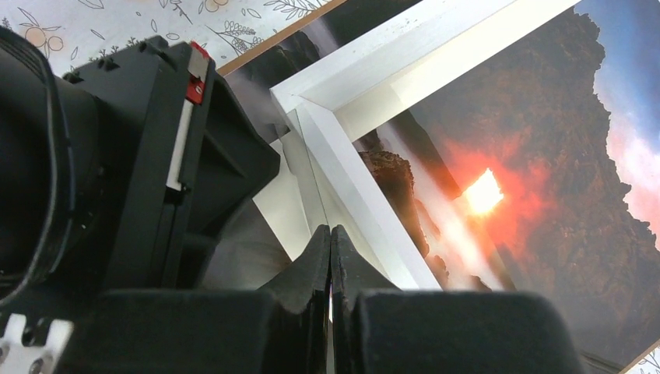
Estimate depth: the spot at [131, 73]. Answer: approximately 9.5 centimetres
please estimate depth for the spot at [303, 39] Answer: approximately 20.3 centimetres
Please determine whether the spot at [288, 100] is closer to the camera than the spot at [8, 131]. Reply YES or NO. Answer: NO
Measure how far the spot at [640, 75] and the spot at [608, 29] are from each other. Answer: approximately 3.8 centimetres
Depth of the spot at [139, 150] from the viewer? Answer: approximately 8.3 centimetres
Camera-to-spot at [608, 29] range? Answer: approximately 22.5 centimetres
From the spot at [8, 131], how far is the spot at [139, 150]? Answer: approximately 2.4 centimetres
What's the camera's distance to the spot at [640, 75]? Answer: approximately 22.7 centimetres
